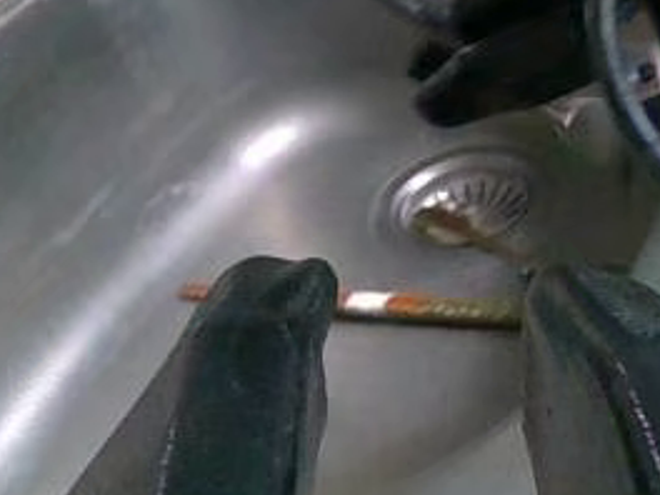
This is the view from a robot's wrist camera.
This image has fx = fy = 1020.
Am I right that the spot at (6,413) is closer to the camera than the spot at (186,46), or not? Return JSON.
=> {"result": true}
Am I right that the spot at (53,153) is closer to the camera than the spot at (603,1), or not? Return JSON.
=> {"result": false}
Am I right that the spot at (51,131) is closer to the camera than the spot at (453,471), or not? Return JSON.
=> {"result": false}
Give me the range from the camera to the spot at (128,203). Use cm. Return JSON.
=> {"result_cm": 59.0}
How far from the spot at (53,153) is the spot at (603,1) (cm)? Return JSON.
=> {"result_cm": 39.7}
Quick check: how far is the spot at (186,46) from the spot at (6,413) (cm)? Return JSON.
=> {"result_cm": 24.2}
